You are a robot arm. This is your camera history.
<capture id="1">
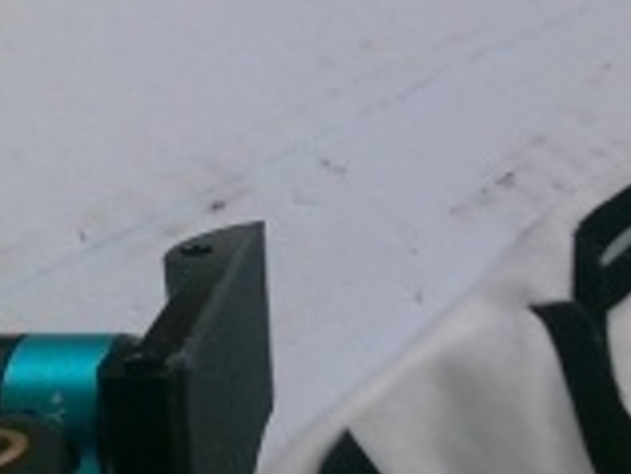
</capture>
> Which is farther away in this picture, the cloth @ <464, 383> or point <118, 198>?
point <118, 198>
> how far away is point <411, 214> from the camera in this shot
0.206 metres
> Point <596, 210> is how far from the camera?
0.217 metres
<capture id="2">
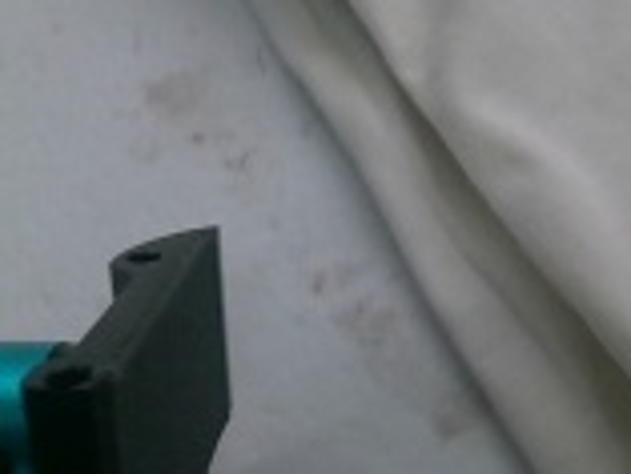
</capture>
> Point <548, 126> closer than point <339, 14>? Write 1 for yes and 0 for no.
1
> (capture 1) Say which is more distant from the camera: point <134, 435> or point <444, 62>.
point <444, 62>
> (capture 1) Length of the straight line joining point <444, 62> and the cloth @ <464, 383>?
0.121 metres
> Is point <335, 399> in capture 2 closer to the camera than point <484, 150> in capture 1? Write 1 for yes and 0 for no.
1
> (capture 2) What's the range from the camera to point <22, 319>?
0.122 metres
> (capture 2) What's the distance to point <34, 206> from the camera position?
0.133 metres
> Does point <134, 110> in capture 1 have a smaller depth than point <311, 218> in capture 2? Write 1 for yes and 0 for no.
0
